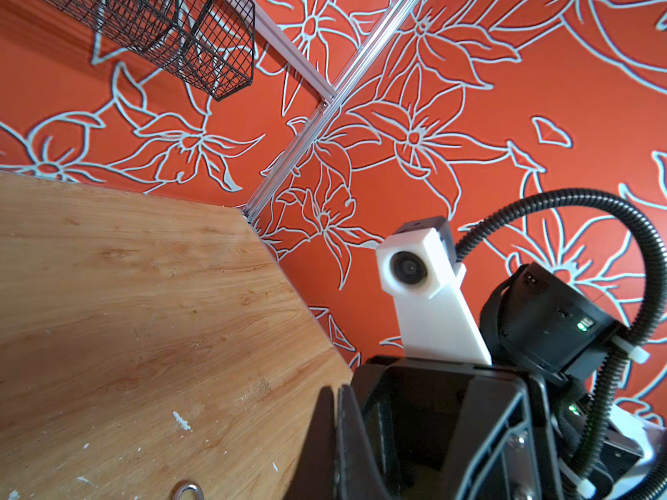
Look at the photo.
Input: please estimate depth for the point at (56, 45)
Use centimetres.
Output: I'd estimate 36.4 centimetres.
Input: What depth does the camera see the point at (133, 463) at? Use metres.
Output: Looks like 0.295 metres.
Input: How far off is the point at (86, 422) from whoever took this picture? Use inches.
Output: 11.4 inches, roughly.
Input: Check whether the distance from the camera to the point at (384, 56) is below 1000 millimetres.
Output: yep
